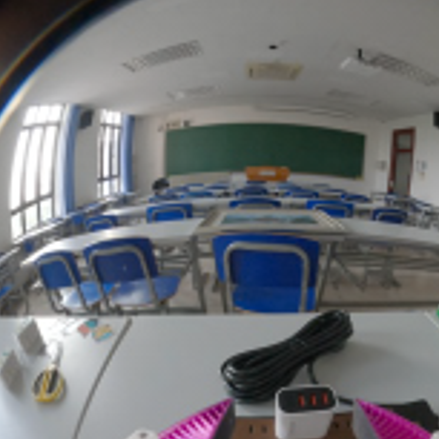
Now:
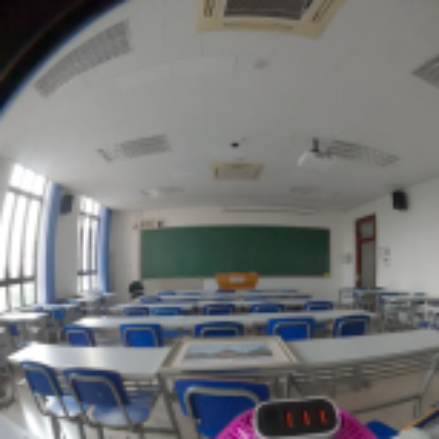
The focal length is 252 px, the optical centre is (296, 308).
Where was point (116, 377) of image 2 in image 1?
[145, 243]
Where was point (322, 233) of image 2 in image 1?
[358, 138]
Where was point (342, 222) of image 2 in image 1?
[380, 130]
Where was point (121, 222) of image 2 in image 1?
[145, 126]
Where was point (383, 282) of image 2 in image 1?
[416, 193]
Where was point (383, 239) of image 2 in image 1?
[420, 153]
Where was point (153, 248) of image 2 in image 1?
[179, 146]
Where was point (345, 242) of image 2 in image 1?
[381, 150]
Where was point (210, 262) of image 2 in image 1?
[239, 157]
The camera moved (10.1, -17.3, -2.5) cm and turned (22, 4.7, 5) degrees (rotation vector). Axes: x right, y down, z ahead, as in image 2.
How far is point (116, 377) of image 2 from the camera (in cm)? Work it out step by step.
In image 1: (145, 243)
Lens distortion: too large to triangulate
Estimated depth ≈ 82.9 cm
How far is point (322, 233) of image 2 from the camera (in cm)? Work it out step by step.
In image 1: (358, 138)
Lens distortion: too large to triangulate
Estimated depth ≈ 731.3 cm
